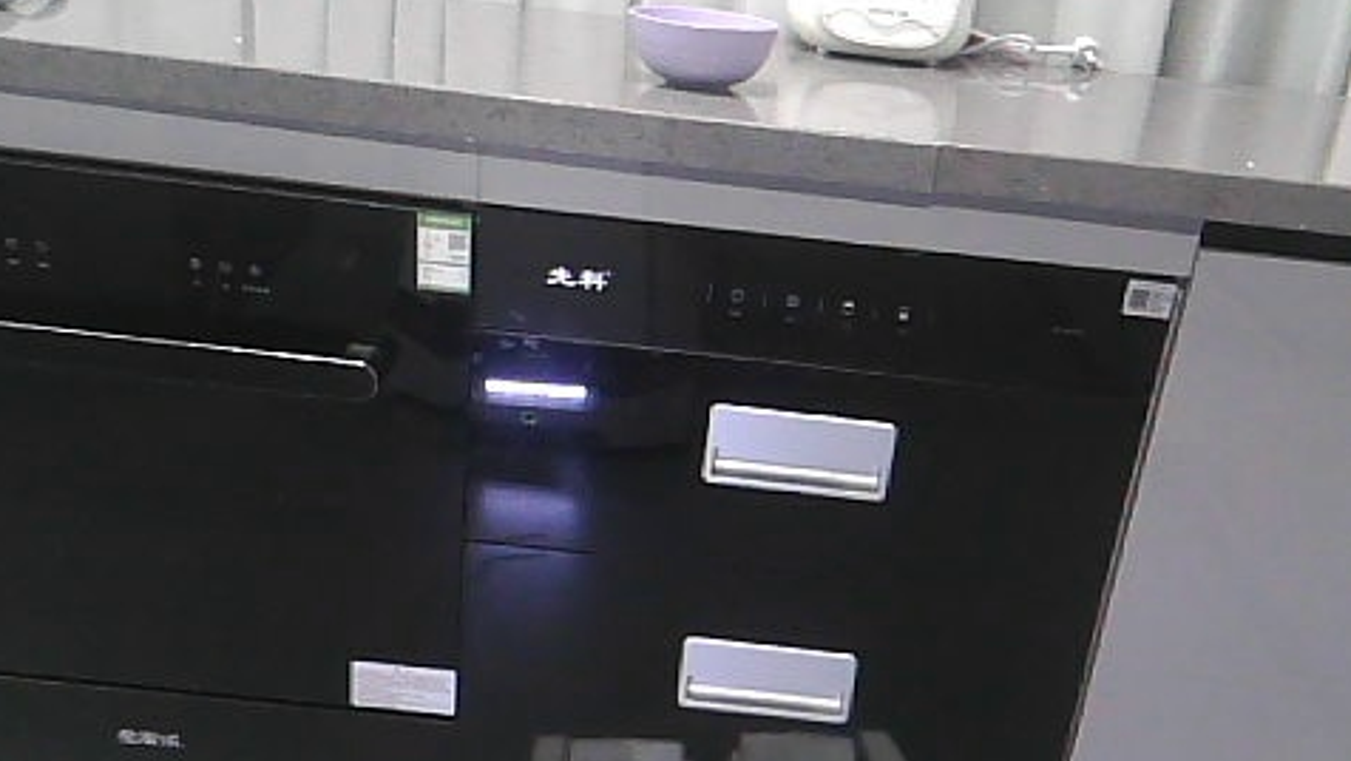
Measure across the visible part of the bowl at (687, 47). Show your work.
Real span ≈ 12.0 cm
Edge pixels: (631, 42), (769, 56)
Span in pixels = sqrt((769 - 631)^2 + (56 - 42)^2) = 139 px
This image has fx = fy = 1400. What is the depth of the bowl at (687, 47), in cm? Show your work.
Depth = focal length * real span / span in pixels = 1400 * 12.0 / 139 = 120.9 cm
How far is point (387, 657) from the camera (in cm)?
132.3
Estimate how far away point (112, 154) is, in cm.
114.1
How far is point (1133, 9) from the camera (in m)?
1.663
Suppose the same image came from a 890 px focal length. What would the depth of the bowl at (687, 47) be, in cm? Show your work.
Depth = focal length * real span / span in pixels = 890 * 12.0 / 139 = 76.8 cm
